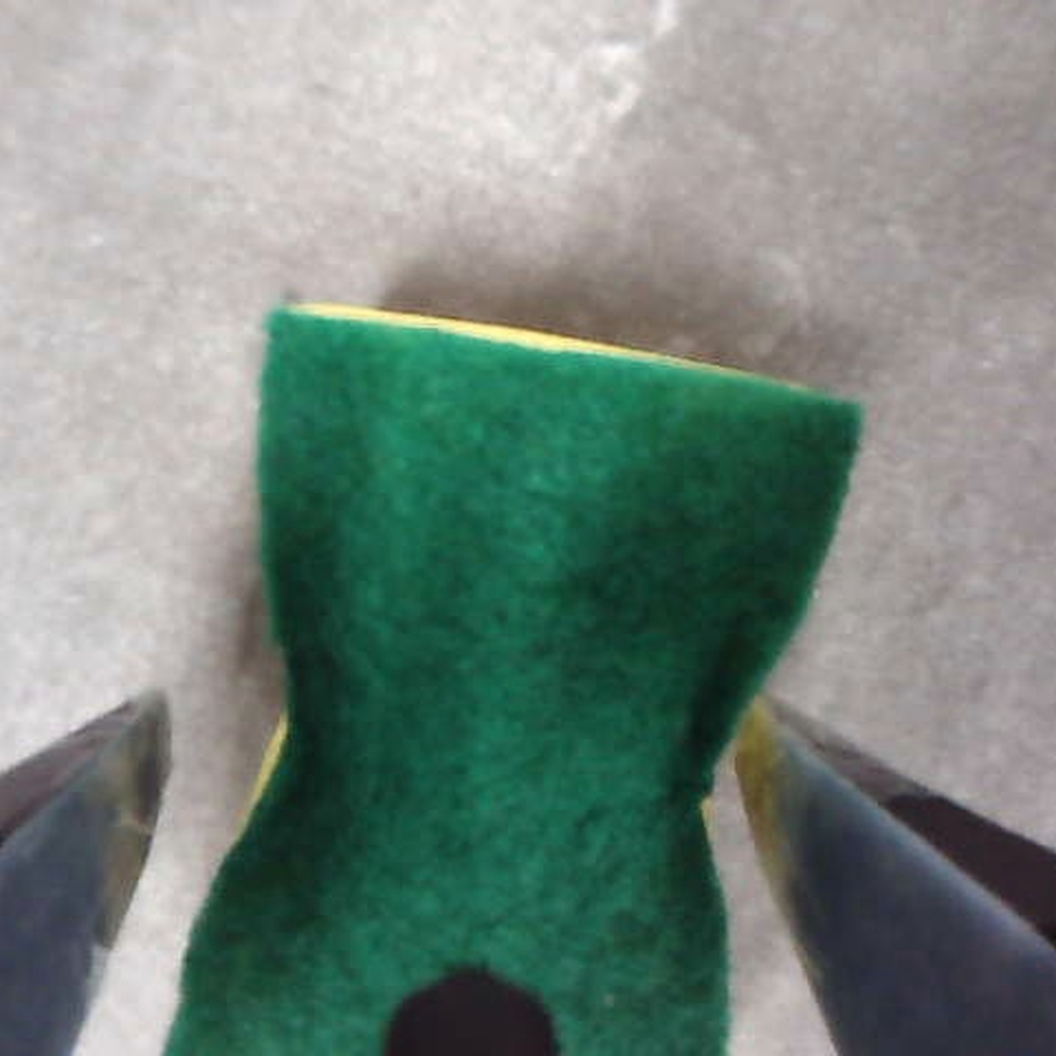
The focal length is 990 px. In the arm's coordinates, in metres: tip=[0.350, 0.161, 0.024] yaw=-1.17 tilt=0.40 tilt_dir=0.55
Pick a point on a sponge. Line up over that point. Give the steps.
Sponge: at (542, 548)
Where the gripper would land: (454, 716)
Gap right in the picture ~ 0.011 m
Gap up in the picture ~ 0.024 m
Picture right, in the arm's axes = (cos(yaw), sin(yaw)) = (cos(-1.17), sin(-1.17)) = (0.390, -0.921)
Picture up, in the arm's axes = (-sin(yaw), cos(yaw)) = (0.921, 0.390)
Move = gap right * picture right + gap up * picture up = 0.011 * (0.390, -0.921) + 0.024 * (0.921, 0.390) = (0.026, -0.001) m
Goal = tip + move = (0.350, 0.161) + (0.026, -0.001) = (0.376, 0.160) m
Length of the move = sqrt(0.026**2 + (-0.001)**2) = 0.026 m
Already lined up (within 0.02 m)? 0.026 >= 0.02, so no
